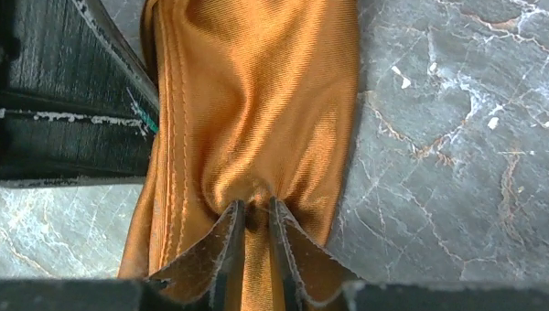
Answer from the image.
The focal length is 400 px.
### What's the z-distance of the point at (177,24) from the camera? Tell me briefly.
5.8 in.

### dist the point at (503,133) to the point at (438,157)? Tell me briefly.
~0.8 in

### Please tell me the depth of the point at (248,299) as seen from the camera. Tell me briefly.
Approximately 5.8 in.

